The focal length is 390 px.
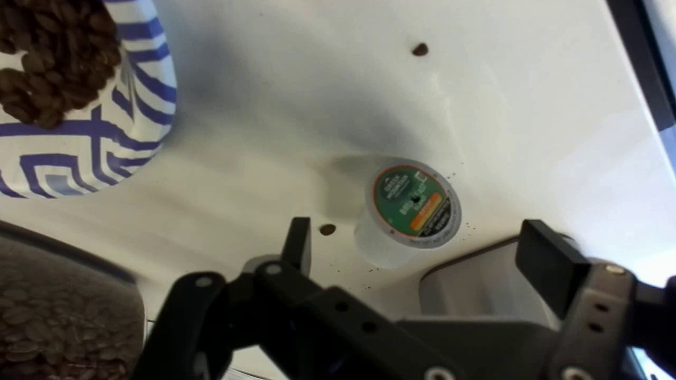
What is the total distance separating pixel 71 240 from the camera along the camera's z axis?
0.253 meters

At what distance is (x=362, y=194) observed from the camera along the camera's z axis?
0.732ft

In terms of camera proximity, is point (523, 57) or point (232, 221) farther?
point (232, 221)

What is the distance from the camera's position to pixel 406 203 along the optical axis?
18.2cm

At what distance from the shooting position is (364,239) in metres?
0.198

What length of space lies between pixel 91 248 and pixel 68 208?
4.4cm

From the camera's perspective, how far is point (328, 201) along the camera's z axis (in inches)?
8.92

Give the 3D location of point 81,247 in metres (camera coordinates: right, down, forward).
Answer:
(-0.174, 0.037, 0.259)

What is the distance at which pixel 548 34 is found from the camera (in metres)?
0.152

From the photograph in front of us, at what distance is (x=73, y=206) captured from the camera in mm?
226

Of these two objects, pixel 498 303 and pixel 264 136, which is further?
pixel 498 303

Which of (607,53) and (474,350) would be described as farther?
(607,53)

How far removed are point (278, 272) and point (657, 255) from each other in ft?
0.972

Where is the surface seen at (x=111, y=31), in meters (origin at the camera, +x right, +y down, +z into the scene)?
(-0.080, -0.056, 0.136)

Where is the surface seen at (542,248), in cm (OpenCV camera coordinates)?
(7.3, 2.1, 14.1)

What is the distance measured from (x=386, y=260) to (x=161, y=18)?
147mm

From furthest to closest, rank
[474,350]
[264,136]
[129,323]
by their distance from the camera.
[129,323] > [264,136] > [474,350]

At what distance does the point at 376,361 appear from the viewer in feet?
0.239

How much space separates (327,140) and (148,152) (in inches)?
3.18

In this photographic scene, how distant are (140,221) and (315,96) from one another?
14.3 centimetres

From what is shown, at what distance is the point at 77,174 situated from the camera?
0.513 ft

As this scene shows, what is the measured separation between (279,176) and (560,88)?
0.462ft

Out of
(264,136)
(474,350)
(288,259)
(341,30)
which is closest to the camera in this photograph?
(474,350)
